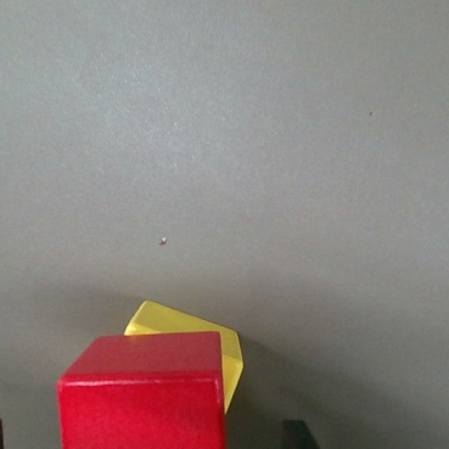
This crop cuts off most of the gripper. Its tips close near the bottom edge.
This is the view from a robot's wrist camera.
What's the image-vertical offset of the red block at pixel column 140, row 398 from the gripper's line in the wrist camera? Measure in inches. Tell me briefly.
Moving 0.8 inches up aligns it.
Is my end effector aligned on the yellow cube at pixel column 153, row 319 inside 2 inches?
Yes.
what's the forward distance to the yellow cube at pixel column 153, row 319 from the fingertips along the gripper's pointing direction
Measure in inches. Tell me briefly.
Around 1.9 inches forward.
